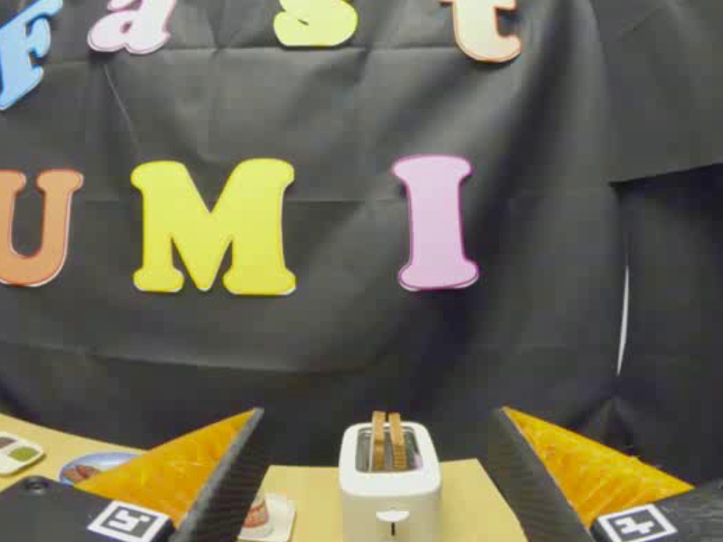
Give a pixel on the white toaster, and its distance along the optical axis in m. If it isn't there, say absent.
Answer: column 390, row 506, 0.441 metres
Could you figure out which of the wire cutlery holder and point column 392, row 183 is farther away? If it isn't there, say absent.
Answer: absent
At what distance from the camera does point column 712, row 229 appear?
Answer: about 0.560 metres
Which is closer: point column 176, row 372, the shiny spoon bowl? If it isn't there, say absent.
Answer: absent
